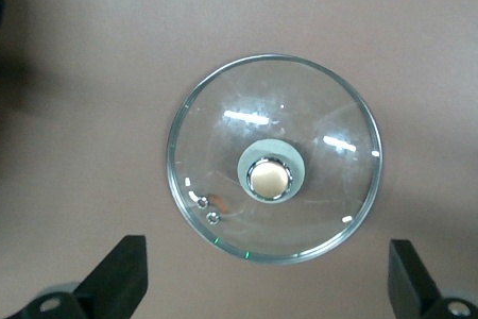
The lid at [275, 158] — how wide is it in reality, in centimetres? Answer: 23.9
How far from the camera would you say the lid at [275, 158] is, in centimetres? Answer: 41.7
